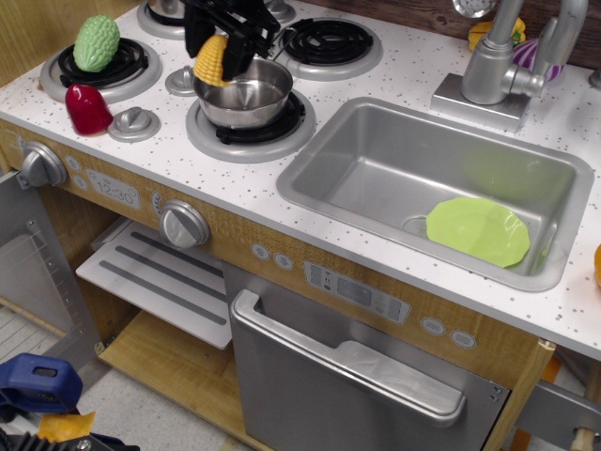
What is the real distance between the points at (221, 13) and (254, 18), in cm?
4.0
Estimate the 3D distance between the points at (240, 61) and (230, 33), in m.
0.025
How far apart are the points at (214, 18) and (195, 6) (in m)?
0.018
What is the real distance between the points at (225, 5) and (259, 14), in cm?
2.8
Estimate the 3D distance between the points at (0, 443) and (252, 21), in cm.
33.9
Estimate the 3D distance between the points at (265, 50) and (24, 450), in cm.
33.3
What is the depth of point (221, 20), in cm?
47.6
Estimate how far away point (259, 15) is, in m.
0.462
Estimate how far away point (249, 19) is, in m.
0.455
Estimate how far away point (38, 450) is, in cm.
28.2
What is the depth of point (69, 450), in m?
0.281
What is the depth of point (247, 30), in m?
0.466
